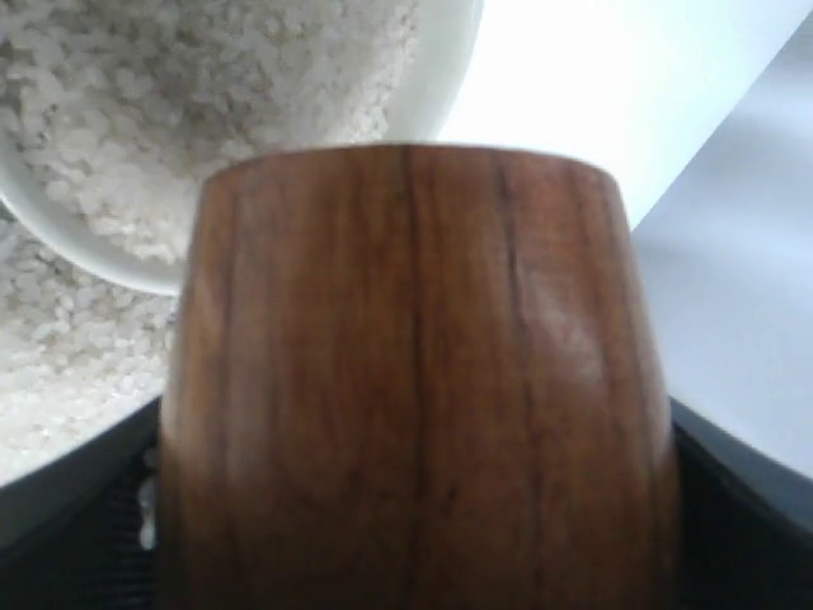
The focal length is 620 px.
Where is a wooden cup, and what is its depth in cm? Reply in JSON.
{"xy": [407, 380], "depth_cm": 7.0}
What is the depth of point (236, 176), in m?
0.08
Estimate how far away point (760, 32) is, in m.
0.51
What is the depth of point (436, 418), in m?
0.07
